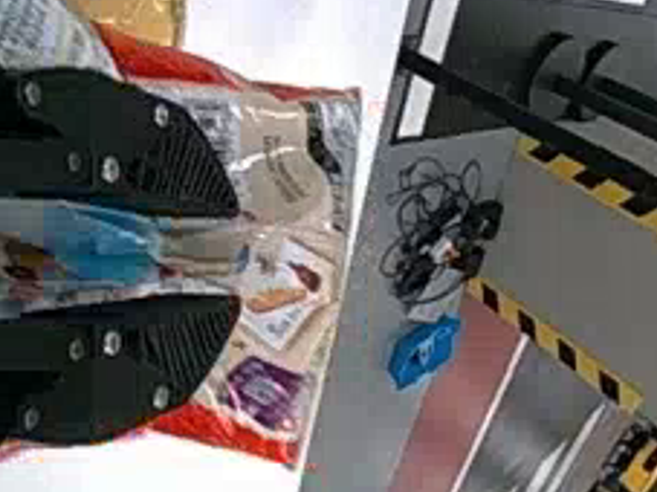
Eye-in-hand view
<question>How far away from the viewer does the spot at <397, 490> sit in m? No need to be exact. Tell me briefly.</question>
<answer>The depth of the spot at <397, 490> is 3.4 meters.</answer>
<question>At what distance from the camera does the spot at <635, 360> appear in m? No need to be exact. Answer in a sentence.</question>
<answer>From the lens, the spot at <635, 360> is about 2.0 meters away.</answer>
<question>How far off is the spot at <588, 366> from whoever took this picture in m? No need to be exact. Answer in a sentence.</question>
<answer>From the look of it, the spot at <588, 366> is 2.1 meters from the camera.</answer>
<question>In this image, which is closer: the spot at <542, 128> or the spot at <337, 328>? Answer in a sentence.</question>
<answer>Between the spot at <337, 328> and the spot at <542, 128>, the nearer to the camera turns out to be the spot at <542, 128>.</answer>
<question>how far away is the spot at <641, 7> from the camera in this shot
Answer in m. No need to be exact. Use a full sentence.</question>
<answer>The distance from the camera to the spot at <641, 7> comes out to 2.2 meters.</answer>
<question>Give the depth of the spot at <571, 192> relative to the camera. Answer in m. No need to be exact. Answer in a sentence.</question>
<answer>The distance from the camera to the spot at <571, 192> is 2.0 meters.</answer>
<question>Calculate the distance from the spot at <542, 128> to the spot at <588, 366>. Answer in m. No need to be exact. Answer in a sentence.</question>
<answer>A string stretched from the spot at <542, 128> to the spot at <588, 366> would measure 1.2 meters.</answer>
